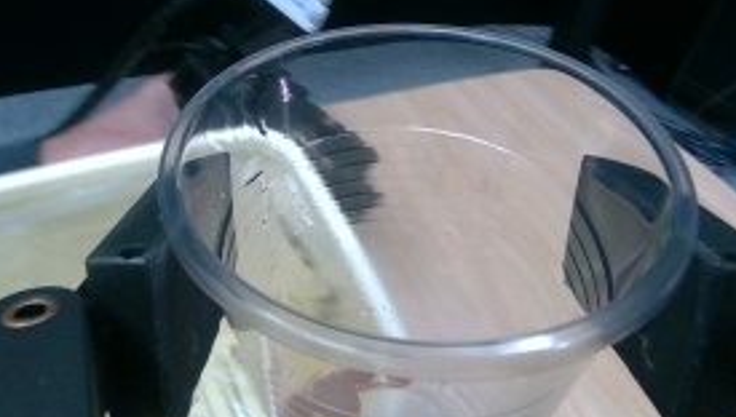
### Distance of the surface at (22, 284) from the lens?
26.1 centimeters, roughly.

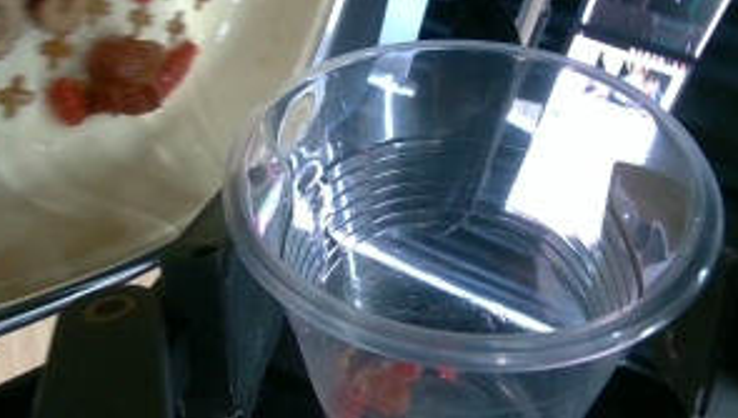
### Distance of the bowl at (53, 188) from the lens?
10.4 centimeters, roughly.

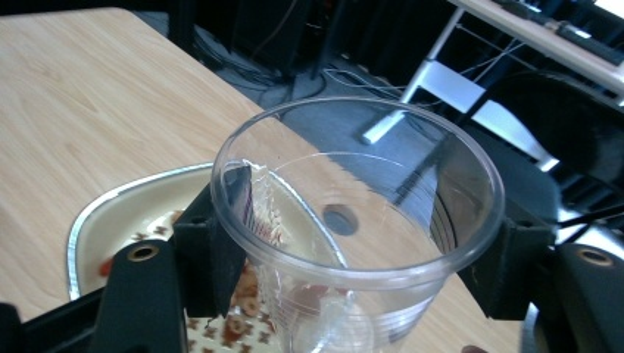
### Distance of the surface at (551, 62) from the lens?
141.6 centimeters, roughly.

